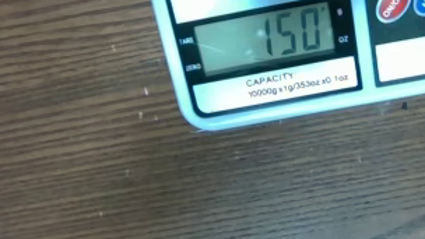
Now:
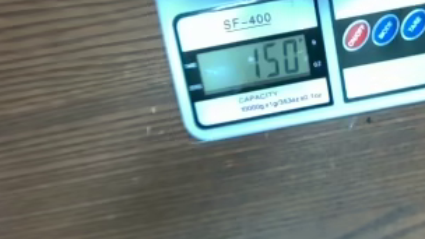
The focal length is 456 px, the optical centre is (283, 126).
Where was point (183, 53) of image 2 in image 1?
[177, 26]
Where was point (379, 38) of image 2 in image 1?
[423, 6]
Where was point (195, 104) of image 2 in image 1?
[193, 87]
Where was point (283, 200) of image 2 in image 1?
[299, 198]
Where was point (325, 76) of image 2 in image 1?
[352, 54]
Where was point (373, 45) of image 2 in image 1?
[415, 15]
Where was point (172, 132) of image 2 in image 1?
[169, 117]
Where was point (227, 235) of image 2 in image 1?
[234, 236]
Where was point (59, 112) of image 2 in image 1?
[37, 93]
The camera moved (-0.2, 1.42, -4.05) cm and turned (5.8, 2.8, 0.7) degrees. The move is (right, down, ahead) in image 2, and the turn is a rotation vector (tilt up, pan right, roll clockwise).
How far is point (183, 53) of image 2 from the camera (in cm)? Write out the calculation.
Same point in image 1: (177, 26)
Lens distortion: small
Without the rotation = (177, 26) rotated by (-5.8, -2.8, -0.7) degrees = (154, 74)
Disparity in x = 154 - 183 = -29 px
Pixels from centre = 154 - 283 = -129 px
Depth = (focal length · move right - pixels from centre · move ahead) / disparity = (456 · (-0.2) - (-129) · (-4.05)) / (-29) = (-91.2 - 522.45) / (-29) = -613.65 / (-29) = 21.2 cm
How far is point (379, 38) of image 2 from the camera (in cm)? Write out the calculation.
Same point in image 1: (423, 6)
Lens distortion: small
Without the rotation = (423, 6) rotated by (-5.8, -2.8, -0.7) degrees = (395, 54)
Disparity in x = 395 - 379 = 16 px
Pixels from centre = 395 - 283 = 112 px
Depth = (focal length · move right - pixels from centre · move ahead) / disparity = (456 · (-0.2) - 112 · (-4.05)) / 16 = (-91.2 - (-453.6)) / 16 = 362.4 / 16 = 22.6 cm
